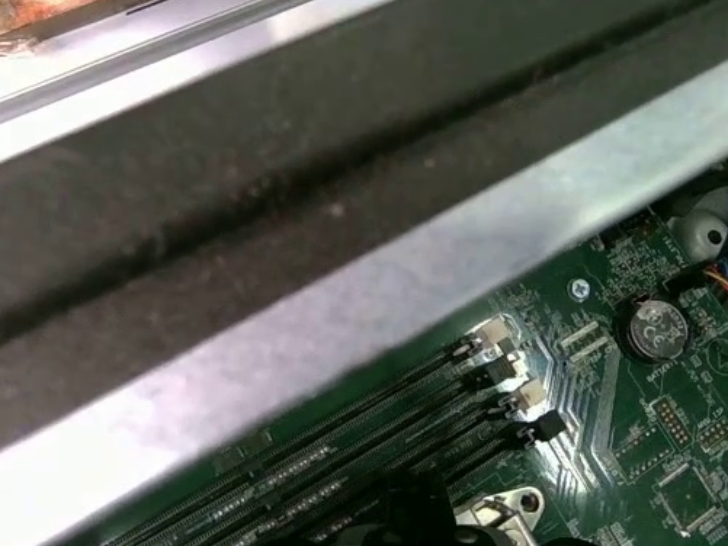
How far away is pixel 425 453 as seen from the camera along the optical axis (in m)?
0.172

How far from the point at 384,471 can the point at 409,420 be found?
0.054 feet

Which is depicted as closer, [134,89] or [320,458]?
[320,458]

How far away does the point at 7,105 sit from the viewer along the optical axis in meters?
0.212

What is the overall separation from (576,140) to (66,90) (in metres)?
0.226

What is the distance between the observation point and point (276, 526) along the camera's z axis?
164 millimetres

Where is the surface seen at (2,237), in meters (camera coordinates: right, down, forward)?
(-0.018, -0.002, 0.029)

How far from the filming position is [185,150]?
0.031 metres

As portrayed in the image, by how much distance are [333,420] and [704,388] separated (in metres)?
0.123

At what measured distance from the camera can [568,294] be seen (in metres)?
0.191

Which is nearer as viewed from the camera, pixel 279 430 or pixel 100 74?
pixel 279 430

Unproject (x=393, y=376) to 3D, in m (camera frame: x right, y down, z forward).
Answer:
(0.009, 0.032, 0.177)

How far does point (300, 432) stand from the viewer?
6.73 inches

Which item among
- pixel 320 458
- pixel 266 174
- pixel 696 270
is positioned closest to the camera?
pixel 266 174

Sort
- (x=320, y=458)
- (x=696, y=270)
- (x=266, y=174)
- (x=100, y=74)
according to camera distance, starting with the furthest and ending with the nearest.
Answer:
1. (x=100, y=74)
2. (x=696, y=270)
3. (x=320, y=458)
4. (x=266, y=174)

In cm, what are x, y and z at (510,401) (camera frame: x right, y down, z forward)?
(4.3, 3.8, 16.7)

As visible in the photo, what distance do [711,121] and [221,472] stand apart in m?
0.159

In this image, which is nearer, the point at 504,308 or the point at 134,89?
the point at 504,308

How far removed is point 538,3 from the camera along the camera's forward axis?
0.117 feet

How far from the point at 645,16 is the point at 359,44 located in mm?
19

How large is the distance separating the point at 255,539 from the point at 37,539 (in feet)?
0.493

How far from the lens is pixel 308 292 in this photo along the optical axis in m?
0.031

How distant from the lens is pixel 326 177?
3.2 cm
